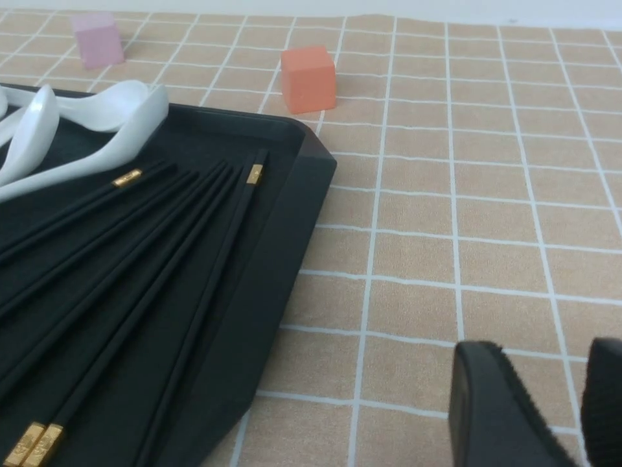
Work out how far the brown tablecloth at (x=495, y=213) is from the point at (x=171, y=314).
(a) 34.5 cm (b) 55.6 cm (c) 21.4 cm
(c) 21.4 cm
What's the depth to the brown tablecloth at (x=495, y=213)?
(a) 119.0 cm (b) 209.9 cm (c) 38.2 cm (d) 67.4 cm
(c) 38.2 cm
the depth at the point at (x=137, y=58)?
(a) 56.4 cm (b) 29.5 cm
(a) 56.4 cm
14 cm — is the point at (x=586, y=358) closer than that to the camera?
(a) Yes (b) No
(b) No
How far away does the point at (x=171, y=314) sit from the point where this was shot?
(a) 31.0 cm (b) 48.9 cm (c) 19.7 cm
(a) 31.0 cm
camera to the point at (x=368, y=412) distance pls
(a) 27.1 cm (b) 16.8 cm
(a) 27.1 cm
